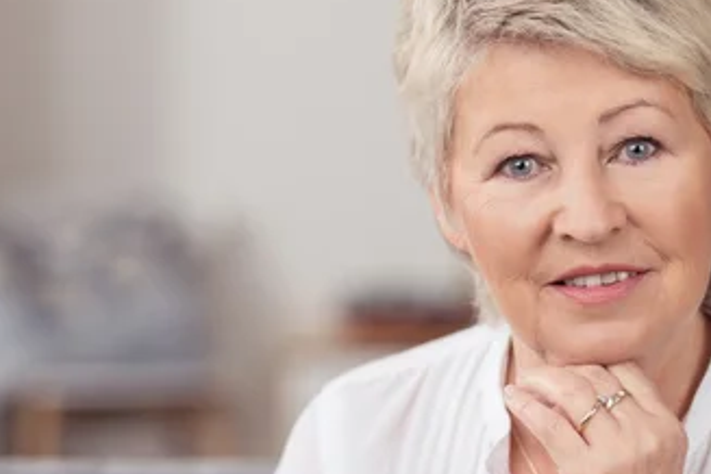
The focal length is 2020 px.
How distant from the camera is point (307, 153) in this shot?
514cm

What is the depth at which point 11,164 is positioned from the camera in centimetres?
512

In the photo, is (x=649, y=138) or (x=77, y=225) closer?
(x=649, y=138)

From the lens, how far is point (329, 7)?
5.13 meters

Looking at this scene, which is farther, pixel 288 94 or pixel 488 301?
pixel 288 94

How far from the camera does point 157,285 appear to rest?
4588mm

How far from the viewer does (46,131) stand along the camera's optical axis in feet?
16.8

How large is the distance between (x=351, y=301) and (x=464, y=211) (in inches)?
136

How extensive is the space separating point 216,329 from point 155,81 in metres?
0.65

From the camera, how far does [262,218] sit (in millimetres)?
5137

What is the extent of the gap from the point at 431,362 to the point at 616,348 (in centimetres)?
23

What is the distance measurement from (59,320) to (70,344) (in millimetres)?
61

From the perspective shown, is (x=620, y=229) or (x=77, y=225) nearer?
(x=620, y=229)

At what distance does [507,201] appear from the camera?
1294 millimetres

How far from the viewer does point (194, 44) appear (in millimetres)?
5121

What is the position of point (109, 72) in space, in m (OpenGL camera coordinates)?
(-0.63, 0.42, -5.12)

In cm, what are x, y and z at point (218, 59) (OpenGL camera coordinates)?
(-35, 45, -513)

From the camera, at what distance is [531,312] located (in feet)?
4.30

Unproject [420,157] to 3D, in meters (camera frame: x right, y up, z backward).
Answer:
(0.04, 0.05, -1.38)

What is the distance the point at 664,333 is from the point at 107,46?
395 centimetres

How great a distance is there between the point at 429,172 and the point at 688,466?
0.26 metres
